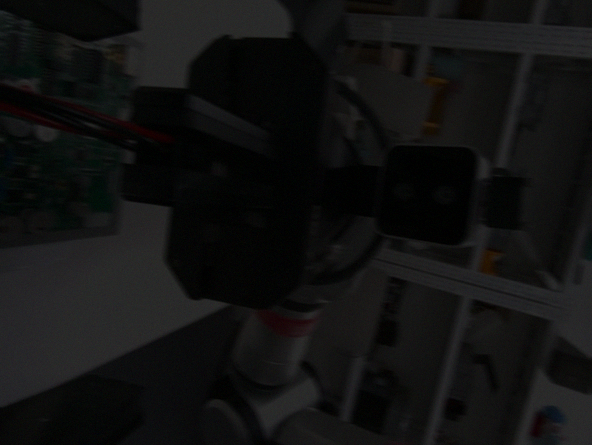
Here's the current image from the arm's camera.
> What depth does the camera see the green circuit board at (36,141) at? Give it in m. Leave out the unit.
0.30
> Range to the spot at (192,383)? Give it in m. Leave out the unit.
2.34
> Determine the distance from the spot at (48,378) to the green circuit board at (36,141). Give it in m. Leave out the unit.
0.40
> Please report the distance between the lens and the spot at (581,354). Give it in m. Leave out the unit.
2.12
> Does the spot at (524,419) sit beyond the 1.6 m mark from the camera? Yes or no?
yes
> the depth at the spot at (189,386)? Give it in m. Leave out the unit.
2.32
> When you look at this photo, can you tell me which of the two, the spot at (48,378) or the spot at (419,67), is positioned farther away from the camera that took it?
spot at (419,67)
